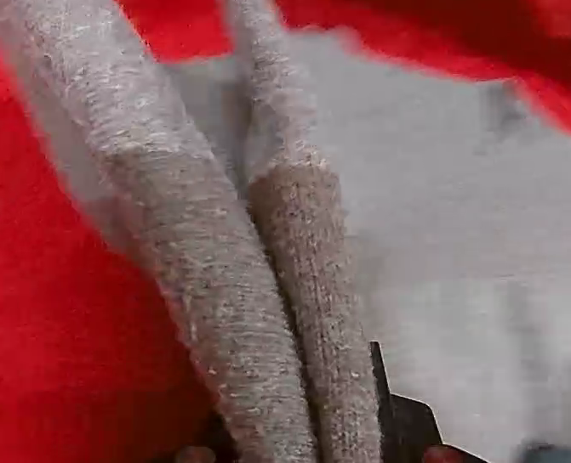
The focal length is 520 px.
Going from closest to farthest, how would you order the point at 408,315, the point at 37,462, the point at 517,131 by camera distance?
1. the point at 37,462
2. the point at 408,315
3. the point at 517,131

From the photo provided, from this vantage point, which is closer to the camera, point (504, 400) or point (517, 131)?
point (504, 400)

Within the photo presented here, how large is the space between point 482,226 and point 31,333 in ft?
0.687

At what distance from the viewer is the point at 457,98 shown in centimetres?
26.5

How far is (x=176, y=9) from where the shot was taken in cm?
21.8

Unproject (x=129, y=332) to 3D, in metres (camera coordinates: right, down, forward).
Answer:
(-0.060, 0.039, 0.193)

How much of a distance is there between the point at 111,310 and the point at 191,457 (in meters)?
0.113

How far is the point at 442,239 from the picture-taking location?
0.237 m

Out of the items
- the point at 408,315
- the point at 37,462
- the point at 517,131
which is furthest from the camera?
the point at 517,131

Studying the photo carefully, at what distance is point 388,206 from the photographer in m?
0.232

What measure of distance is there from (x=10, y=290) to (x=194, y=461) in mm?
128

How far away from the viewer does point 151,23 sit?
0.218m

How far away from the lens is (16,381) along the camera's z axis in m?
0.175

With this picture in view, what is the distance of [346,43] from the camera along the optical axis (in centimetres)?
24.6

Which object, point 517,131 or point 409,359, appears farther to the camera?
point 517,131

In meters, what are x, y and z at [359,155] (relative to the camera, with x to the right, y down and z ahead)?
(0.033, -0.034, 0.235)

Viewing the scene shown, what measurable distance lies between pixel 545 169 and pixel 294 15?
0.166 meters

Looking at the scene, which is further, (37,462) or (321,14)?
(321,14)

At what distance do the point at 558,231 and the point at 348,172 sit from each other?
13.2 cm

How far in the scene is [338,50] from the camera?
24.4 cm

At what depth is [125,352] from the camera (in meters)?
0.191

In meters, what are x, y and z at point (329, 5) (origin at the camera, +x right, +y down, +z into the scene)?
(0.020, -0.107, 0.233)

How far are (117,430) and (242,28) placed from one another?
0.150 metres
